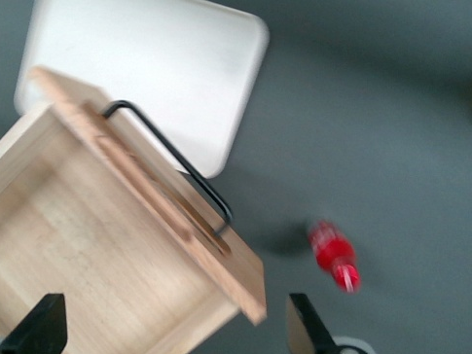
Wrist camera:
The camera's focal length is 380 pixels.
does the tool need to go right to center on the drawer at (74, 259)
no
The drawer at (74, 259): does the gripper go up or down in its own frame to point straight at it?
down
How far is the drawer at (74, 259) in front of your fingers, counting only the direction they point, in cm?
about 21.5 cm
